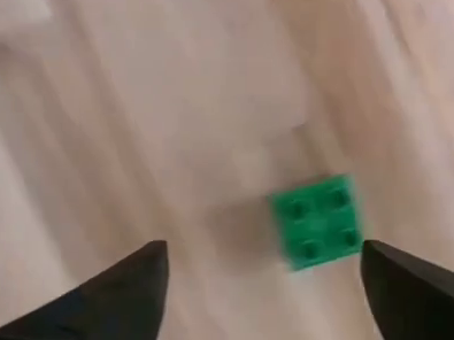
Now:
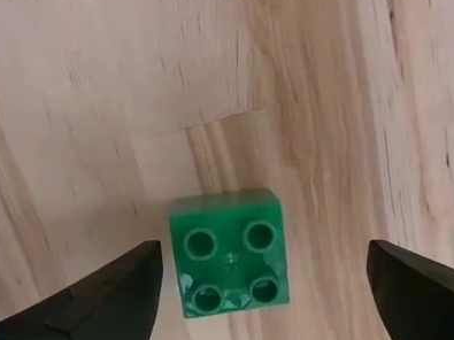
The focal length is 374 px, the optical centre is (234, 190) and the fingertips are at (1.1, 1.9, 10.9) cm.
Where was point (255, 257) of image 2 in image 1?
[337, 217]
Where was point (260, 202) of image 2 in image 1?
[332, 182]
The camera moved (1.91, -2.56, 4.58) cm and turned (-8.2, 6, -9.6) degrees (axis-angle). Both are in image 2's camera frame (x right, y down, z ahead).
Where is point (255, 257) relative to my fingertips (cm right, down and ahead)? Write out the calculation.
Match in image 1: (337, 217)
Lens distortion: small
Without the rotation = (337, 217) rotated by (8.2, -6, 9.6) degrees = (294, 177)
Disparity in y = 177 - 257 = -80 px
Pixels from centre = 177 - 190 = -13 px
Depth = (focal length * move down - pixels from centre * move ahead) / disparity = (374 * (-2.56) - (-13) * 4.58) / (-80) = (-957.44 - (-59.54)) / (-80) = -897.9 / (-80) = 11.2 cm
Right of the camera = (x - centre x) * depth / focal length = (255 - 234) * 11.2 / 374 = 0.6 cm
Down from the camera = (y - centre y) * depth / focal length = (257 - 190) * 11.2 / 374 = 2.0 cm
From the fingertips = (right, down, depth) - fingertips = (0.6, 2.0, 11.2) - (1.1, 1.9, 10.9) = (-0.5, 0.1, 0.3) cm
If I closed now, would that point be between the fingertips? yes
